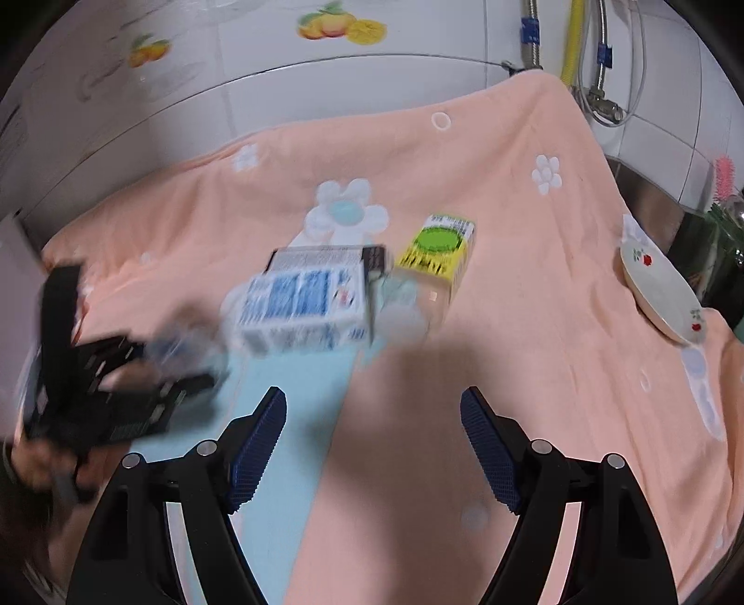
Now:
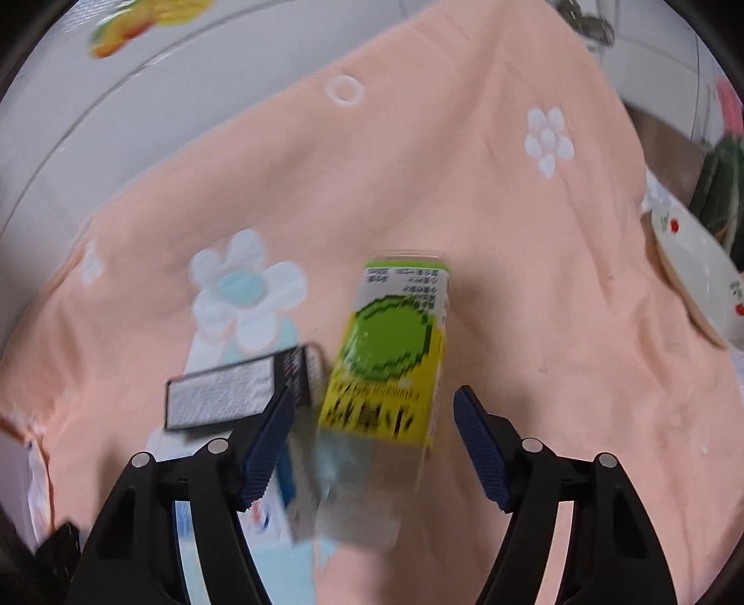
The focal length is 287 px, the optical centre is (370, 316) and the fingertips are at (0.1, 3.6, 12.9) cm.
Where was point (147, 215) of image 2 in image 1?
[307, 145]
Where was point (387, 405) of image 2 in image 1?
[434, 261]
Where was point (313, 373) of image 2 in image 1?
[387, 258]
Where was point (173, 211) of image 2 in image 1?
[325, 150]
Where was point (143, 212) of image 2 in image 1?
[305, 142]
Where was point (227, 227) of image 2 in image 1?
[353, 172]
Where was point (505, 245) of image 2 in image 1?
[509, 226]
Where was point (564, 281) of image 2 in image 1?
[541, 251]
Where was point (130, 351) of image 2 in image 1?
[242, 229]
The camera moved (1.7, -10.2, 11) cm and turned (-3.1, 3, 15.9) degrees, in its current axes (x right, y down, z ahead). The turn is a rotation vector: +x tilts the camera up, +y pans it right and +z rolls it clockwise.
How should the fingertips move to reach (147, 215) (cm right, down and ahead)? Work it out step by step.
In image 1: (307, 145)
Lens distortion: too large to triangulate
Estimated depth ~ 14.1 cm
Right of the camera ~ -15.0 cm
Down from the camera ~ -6.8 cm
From the fingertips = (right, down, depth) - fingertips = (-15.0, -6.8, 14.1) - (0.1, 3.6, 12.9) = (-15.1, -10.4, 1.2) cm
If I closed now, would that point be between the fingertips? no
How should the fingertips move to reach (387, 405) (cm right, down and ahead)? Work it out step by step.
In image 1: (434, 261)
Lens distortion: small
Corrected for the turn = (434, 261) rotated by (3.1, -3, -15.9) degrees = (400, 232)
Parallax in y = 232 - 405 = -173 px
Pixels from centre = 232 - 316 = -84 px
Depth = (focal length * move down - pixels from centre * move ahead) / parallax = (287 * (-10.2) - (-84) * 11) / (-173) = (-2927.4 - (-924)) / (-173) = -2003.4 / (-173) = 11.6 cm
Right of the camera = (x - centre x) * depth / focal length = (387 - 370) * 11.6 / 287 = 0.7 cm
Down from the camera = (y - centre y) * depth / focal length = (405 - 316) * 11.6 / 287 = 3.6 cm
From the fingertips = (right, down, depth) - fingertips = (0.7, 3.6, 11.6) - (0.1, 3.6, 12.9) = (0.6, 0.0, -1.3) cm
If I closed now, would that point be between the fingertips? yes
